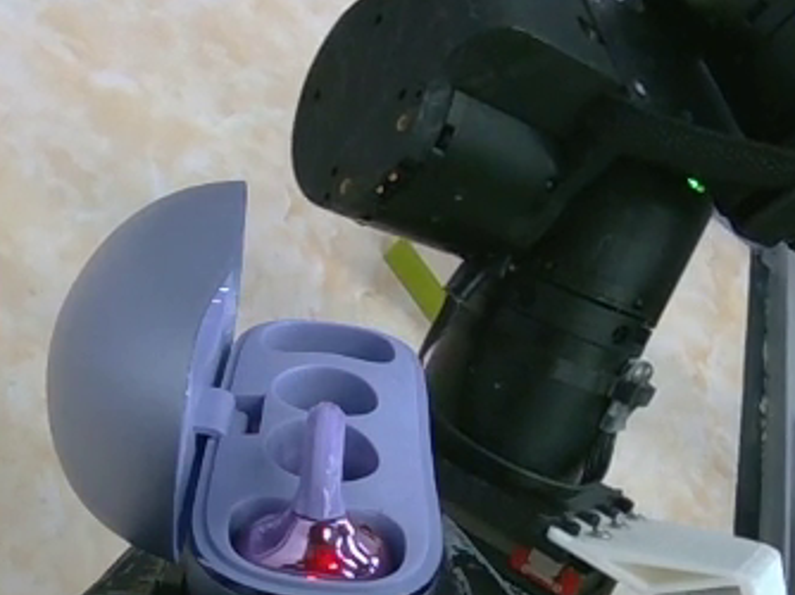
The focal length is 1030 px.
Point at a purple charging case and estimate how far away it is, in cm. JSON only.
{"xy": [179, 401], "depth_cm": 11.6}
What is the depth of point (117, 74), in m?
0.51
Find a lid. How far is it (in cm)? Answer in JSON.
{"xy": [151, 305], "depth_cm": 12.2}
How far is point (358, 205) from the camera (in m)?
0.25
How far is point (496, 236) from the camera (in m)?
0.27
